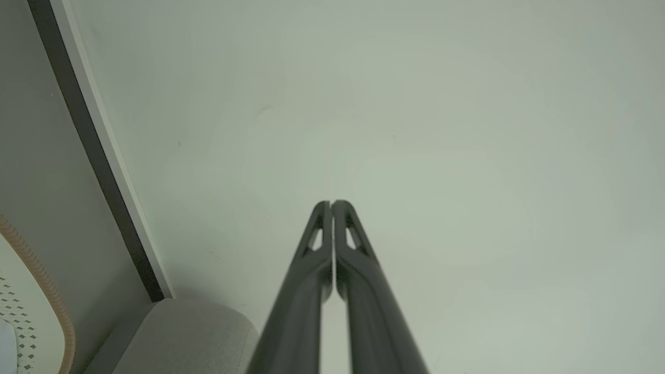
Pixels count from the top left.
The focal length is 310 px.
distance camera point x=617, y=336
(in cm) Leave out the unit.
87.3
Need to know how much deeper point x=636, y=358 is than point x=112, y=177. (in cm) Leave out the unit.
29.9
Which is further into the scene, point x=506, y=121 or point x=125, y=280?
point x=125, y=280
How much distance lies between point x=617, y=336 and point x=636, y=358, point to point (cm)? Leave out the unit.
16.6
